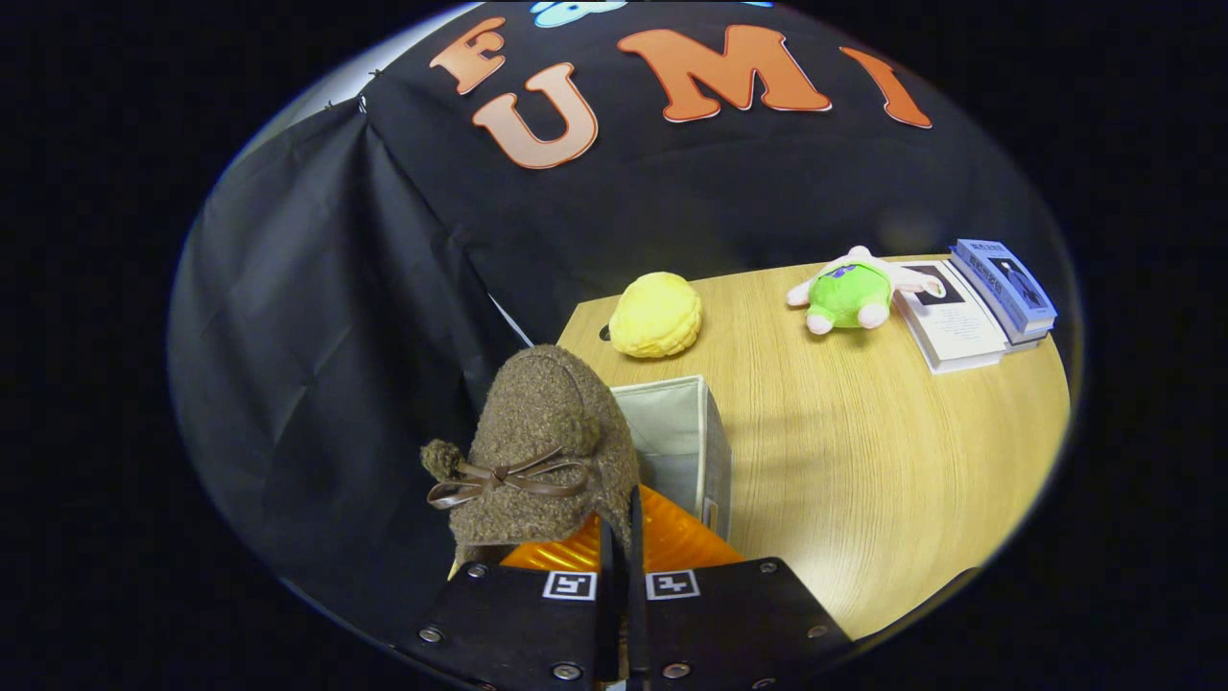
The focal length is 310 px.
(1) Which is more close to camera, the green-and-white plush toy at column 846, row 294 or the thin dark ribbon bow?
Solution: The green-and-white plush toy at column 846, row 294 and the thin dark ribbon bow differ in depth, and the closer of them is the thin dark ribbon bow.
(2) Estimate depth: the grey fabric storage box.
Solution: In camera coordinates, the grey fabric storage box has a depth of 28.7 cm.
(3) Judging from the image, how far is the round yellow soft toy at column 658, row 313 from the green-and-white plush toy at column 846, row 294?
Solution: A string stretched from the round yellow soft toy at column 658, row 313 to the green-and-white plush toy at column 846, row 294 would measure 28.2 cm.
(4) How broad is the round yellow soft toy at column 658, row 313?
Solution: The width across the round yellow soft toy at column 658, row 313 works out to 14.3 cm.
